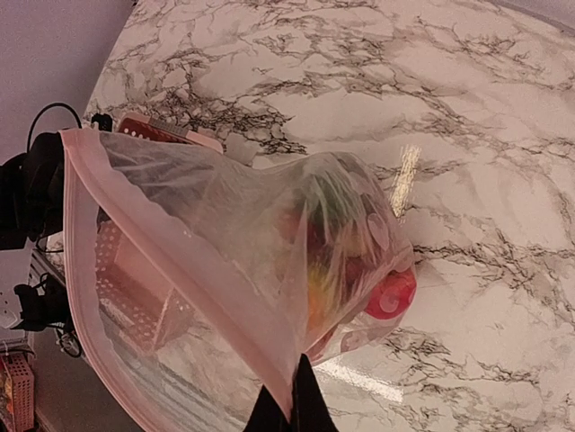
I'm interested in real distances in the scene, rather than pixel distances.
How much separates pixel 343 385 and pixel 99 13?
0.931 m

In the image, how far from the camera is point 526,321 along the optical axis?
0.274 m

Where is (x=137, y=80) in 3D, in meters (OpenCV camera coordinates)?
(-0.282, -0.263, 0.533)

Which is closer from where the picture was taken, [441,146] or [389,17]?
[441,146]

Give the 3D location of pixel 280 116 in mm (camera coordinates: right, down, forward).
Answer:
(1, -133, 412)

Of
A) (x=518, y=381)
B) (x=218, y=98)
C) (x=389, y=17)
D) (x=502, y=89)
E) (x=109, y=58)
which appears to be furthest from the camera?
(x=109, y=58)

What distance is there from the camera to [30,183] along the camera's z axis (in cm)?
21.6

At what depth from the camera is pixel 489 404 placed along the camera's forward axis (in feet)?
0.904

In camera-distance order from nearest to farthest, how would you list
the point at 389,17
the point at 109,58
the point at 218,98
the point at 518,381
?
the point at 518,381 → the point at 389,17 → the point at 218,98 → the point at 109,58

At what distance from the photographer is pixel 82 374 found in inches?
20.70

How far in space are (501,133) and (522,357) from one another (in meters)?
0.277

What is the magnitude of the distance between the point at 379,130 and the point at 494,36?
0.765ft

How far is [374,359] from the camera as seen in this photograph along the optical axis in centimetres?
33.7

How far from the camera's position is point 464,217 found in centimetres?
31.7

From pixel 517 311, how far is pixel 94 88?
2.873 ft

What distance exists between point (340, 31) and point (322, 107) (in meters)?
0.129

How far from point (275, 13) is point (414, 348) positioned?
0.526 meters

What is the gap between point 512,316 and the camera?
0.926ft

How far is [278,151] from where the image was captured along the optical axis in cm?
40.7

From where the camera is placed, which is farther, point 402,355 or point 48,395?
point 48,395

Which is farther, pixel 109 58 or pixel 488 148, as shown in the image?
pixel 109 58

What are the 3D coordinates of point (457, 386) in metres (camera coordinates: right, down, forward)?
(0.217, 0.210, 0.295)

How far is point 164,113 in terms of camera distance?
49.1cm
